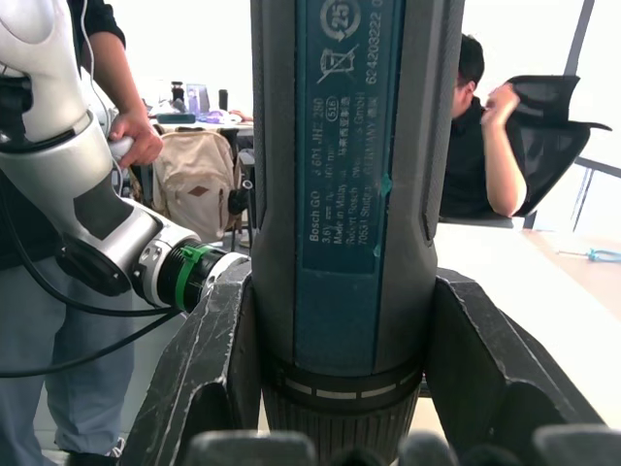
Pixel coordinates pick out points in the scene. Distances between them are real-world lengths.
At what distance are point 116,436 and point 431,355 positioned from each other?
1048 mm

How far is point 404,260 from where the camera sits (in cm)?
6.8

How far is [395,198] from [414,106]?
1.5cm

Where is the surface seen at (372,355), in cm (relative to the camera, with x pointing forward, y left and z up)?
(7.4, -1.2, -2.4)

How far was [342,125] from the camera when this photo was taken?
6.1 cm

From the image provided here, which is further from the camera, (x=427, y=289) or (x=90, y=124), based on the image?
(x=90, y=124)

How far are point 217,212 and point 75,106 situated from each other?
104.9 centimetres

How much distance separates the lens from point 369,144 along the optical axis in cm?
6.1

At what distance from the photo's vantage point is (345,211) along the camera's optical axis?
0.064 m

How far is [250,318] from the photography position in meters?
0.073

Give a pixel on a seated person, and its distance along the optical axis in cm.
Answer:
(484,146), 94.7 cm

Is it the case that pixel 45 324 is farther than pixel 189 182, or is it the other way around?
pixel 189 182

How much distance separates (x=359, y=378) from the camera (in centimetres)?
7.5

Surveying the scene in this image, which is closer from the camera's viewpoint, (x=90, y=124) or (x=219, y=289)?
(x=219, y=289)

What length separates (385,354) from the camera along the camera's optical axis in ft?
0.245

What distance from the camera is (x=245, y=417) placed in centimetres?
6.2

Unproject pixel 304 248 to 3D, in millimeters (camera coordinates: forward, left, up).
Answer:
(67, 1, -3)

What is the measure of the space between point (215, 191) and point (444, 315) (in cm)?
121.8
